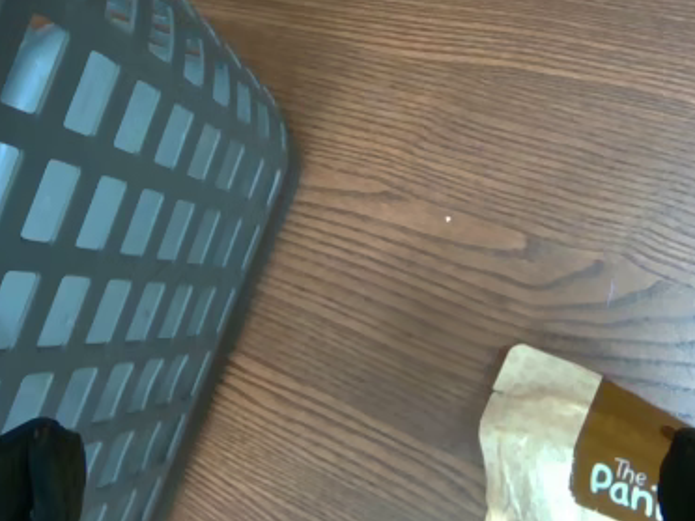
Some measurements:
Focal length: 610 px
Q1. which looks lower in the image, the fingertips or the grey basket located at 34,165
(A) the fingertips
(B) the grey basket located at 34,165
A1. (A)

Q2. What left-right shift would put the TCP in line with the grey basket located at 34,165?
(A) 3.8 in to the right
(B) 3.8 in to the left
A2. (B)

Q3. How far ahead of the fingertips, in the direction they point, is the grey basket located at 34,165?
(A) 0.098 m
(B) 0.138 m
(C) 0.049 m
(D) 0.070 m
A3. (A)

